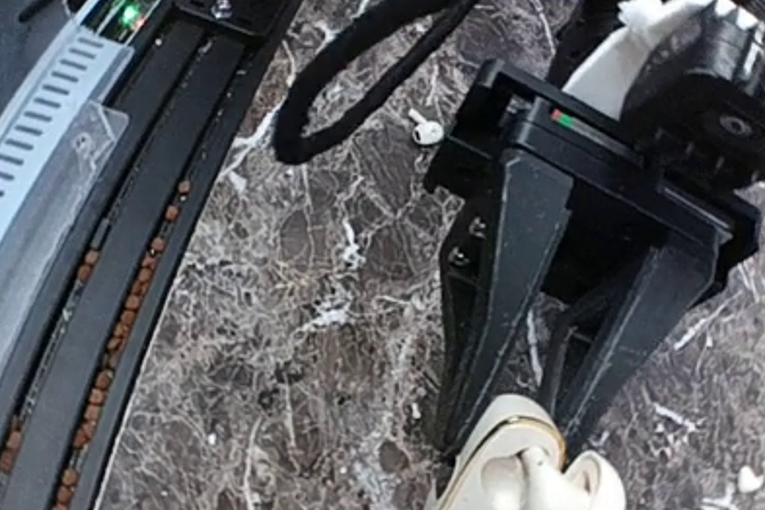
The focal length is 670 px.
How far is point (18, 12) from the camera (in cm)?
33.2
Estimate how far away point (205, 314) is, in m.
0.313
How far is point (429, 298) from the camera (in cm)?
37.4
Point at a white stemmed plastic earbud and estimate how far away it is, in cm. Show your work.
Location: (555, 501)
Edge pixels: (524, 490), (584, 490)
Size in pixels = 584 - 524 = 60 px
Actual size ~ 1.4 cm
Depth = focal length * actual size / size in pixels = 670 * 1.4 / 60 = 15.6 cm
